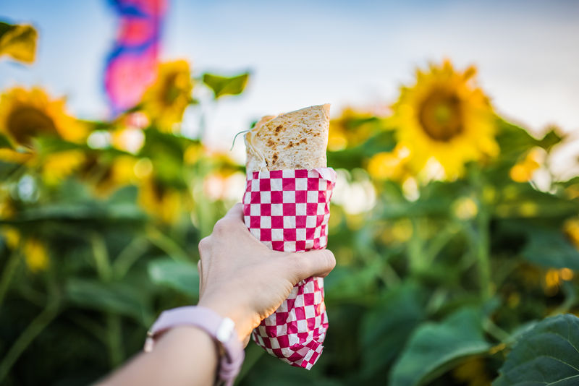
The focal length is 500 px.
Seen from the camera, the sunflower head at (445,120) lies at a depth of thirty-four inches.
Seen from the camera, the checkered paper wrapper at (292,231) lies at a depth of sixteen inches.
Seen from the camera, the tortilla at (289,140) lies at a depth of sixteen inches.
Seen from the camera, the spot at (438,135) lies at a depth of thirty-four inches.
